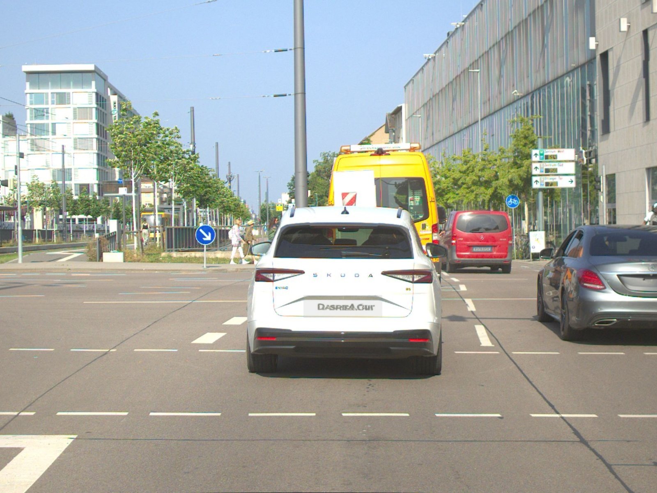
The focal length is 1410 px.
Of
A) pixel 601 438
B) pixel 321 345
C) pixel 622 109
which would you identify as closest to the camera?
pixel 601 438

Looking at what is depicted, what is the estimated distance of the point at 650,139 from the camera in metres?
58.0

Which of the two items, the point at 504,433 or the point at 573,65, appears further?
the point at 573,65

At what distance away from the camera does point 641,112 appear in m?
59.1

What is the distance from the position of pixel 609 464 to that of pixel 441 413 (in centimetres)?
225

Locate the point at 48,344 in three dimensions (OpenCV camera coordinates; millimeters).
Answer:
(-3258, 1128, 16333)

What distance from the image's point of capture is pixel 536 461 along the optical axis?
896 cm

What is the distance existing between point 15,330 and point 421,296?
7.79 meters

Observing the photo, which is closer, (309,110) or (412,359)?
(412,359)

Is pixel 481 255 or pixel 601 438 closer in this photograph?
pixel 601 438

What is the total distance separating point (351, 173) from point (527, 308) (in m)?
3.62

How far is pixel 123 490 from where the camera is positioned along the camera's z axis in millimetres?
7971

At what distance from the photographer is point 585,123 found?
71471mm

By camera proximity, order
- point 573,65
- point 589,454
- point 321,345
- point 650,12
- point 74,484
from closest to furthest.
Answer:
point 74,484, point 589,454, point 321,345, point 650,12, point 573,65

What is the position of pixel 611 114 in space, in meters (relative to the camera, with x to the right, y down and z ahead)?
(12.90, -6.00, 64.50)

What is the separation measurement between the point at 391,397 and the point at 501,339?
19.7 ft

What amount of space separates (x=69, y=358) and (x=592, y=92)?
57502mm

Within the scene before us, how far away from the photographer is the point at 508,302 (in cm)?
2429

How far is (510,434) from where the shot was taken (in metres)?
9.99

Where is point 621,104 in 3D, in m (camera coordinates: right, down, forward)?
(12.94, -6.20, 62.28)

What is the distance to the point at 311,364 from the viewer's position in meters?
12.5

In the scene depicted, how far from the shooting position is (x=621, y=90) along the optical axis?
204 feet

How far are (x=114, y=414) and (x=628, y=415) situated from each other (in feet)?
13.0
